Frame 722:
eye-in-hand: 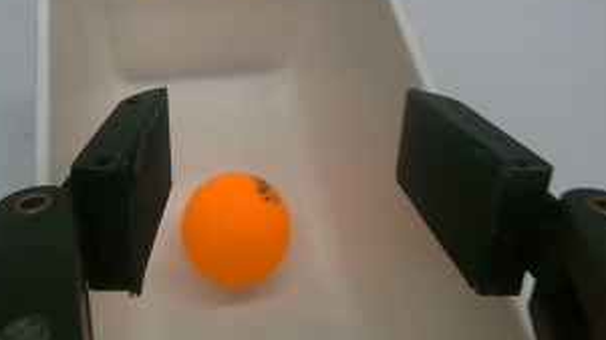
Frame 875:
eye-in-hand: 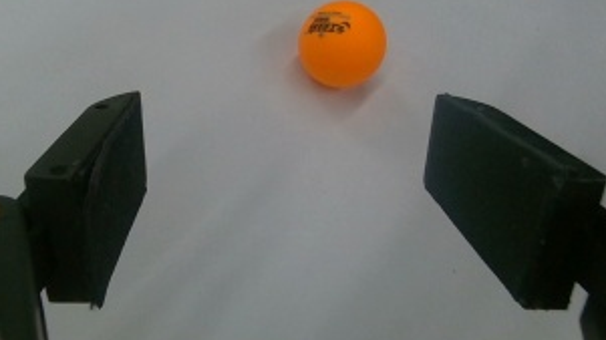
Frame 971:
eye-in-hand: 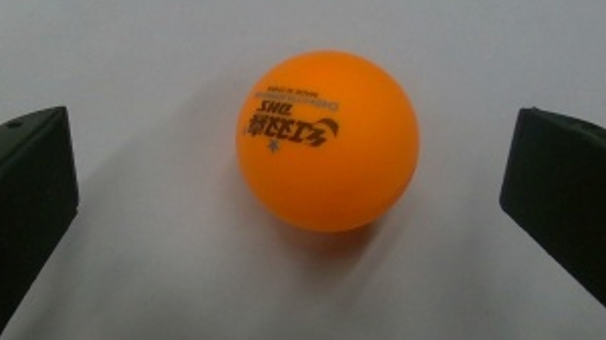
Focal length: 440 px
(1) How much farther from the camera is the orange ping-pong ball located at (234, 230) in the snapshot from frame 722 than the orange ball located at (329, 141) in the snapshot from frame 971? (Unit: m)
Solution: 0.074
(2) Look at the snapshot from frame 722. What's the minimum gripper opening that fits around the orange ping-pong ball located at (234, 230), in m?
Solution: 0.041
